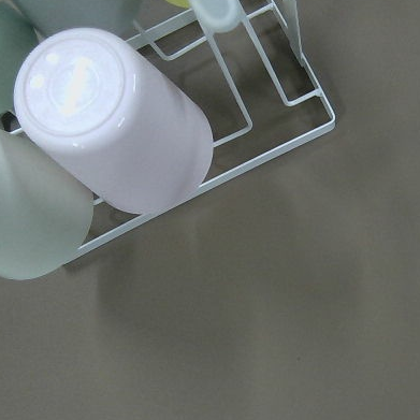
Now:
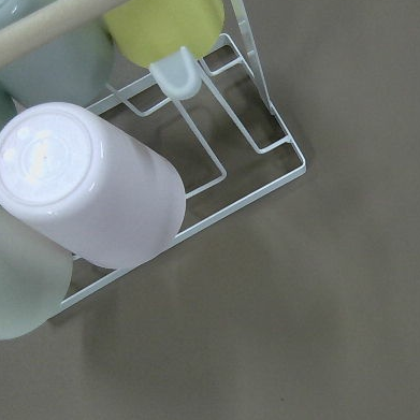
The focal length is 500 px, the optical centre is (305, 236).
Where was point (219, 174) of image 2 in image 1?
[245, 125]
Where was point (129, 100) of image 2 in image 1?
[155, 42]
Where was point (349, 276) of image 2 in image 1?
[373, 239]
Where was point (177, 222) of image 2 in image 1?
[203, 171]
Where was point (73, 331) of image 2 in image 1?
[88, 278]
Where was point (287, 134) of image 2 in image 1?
[317, 87]
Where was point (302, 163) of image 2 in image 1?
[331, 119]
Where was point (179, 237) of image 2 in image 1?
[202, 188]
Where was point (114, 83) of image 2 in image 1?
[141, 22]
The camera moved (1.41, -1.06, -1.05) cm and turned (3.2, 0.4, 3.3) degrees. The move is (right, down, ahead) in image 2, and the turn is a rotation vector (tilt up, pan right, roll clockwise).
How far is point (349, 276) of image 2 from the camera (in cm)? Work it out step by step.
Same point in image 1: (373, 239)
Lens distortion: small
Corrected for the turn = (373, 239) rotated by (-3.2, -0.4, -3.3) degrees = (370, 263)
Disparity in x = 370 - 349 = 21 px
Pixels from centre = 370 - 305 = 65 px
Depth = (focal length * move right - pixels from centre * move ahead) / disparity = (500 * 1.41 - 65 * (-1.05)) / 21 = (705 - (-68.25)) / 21 = 773.25 / 21 = 36.8 cm
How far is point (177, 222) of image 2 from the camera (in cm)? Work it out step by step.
Same point in image 1: (203, 171)
Lens distortion: small
Corrected for the turn = (203, 171) rotated by (-3.2, -0.4, -3.3) degrees = (197, 205)
Disparity in x = 197 - 177 = 20 px
Pixels from centre = 197 - 305 = -108 px
Depth = (focal length * move right - pixels from centre * move ahead) / disparity = (500 * 1.41 - (-108) * (-1.05)) / 20 = (705 - 113.4) / 20 = 591.6 / 20 = 29.6 cm
